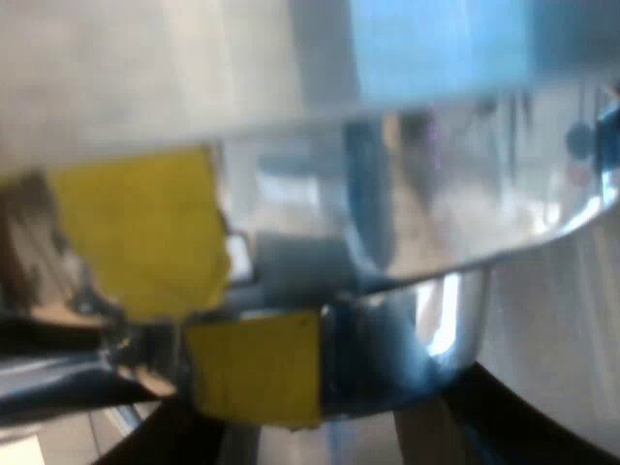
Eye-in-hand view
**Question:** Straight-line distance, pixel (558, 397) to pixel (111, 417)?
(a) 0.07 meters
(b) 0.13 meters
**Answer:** (b)

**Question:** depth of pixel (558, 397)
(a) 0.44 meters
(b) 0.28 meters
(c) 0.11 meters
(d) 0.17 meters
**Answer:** (d)

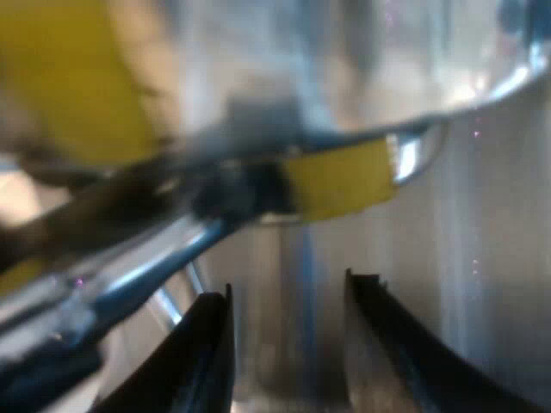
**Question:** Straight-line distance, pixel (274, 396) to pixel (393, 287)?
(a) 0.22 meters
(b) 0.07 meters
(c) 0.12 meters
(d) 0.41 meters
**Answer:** (b)

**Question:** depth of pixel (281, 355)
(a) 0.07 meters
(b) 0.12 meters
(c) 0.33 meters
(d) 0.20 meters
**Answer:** (d)

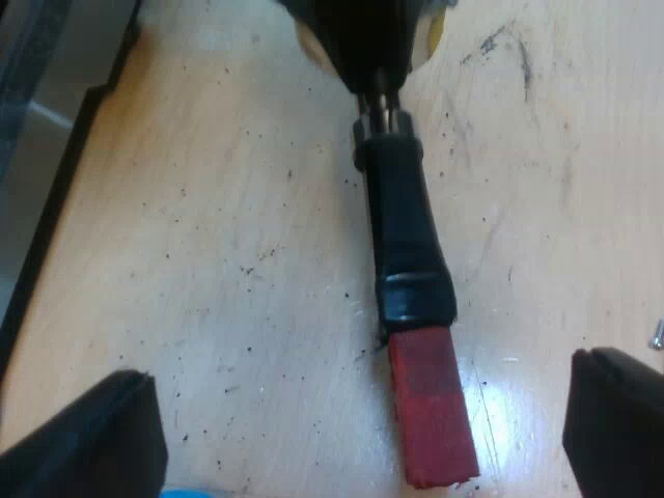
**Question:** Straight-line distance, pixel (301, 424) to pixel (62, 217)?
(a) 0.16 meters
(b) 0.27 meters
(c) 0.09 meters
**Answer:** (a)

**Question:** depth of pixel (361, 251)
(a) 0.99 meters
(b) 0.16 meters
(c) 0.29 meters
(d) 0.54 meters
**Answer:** (c)

